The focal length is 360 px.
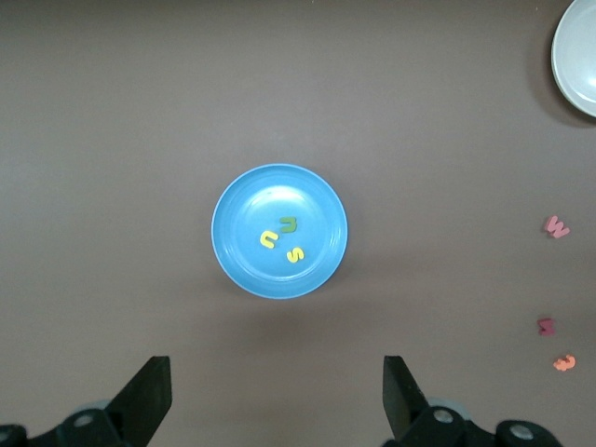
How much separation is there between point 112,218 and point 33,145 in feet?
0.51

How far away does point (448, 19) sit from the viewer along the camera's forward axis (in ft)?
1.72

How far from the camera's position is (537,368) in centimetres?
57.2

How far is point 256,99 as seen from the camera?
1.741ft

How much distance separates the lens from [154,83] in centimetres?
52.6

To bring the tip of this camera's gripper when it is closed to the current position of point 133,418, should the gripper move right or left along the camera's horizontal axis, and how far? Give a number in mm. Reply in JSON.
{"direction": "left", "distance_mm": 45}

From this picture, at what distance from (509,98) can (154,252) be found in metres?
0.58

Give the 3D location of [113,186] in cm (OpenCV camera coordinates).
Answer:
(-28.2, -6.1, 53.8)

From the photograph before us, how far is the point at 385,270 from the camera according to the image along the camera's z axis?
55.5 centimetres

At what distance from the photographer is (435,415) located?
0.10 metres

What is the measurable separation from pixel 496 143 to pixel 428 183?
11.9 centimetres

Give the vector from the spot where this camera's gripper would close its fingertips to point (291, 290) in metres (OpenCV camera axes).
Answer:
(-0.003, 0.030, 0.371)

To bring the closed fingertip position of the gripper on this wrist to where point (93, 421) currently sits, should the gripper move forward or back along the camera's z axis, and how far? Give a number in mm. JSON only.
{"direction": "back", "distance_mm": 61}

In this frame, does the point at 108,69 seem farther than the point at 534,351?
No

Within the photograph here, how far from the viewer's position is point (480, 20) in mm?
524

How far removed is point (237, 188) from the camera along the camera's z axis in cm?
52.8

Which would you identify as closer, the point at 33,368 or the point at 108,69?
the point at 108,69

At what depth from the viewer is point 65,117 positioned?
1.734 ft

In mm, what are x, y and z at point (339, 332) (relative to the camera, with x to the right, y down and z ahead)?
(60, 164, 562)

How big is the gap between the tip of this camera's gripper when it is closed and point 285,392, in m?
0.45

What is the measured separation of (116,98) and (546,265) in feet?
2.30

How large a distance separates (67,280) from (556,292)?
0.76 metres

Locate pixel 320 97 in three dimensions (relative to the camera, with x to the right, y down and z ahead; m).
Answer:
(0.029, -0.192, 0.532)

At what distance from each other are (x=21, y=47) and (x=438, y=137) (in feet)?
2.04

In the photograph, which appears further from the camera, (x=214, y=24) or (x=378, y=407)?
(x=378, y=407)
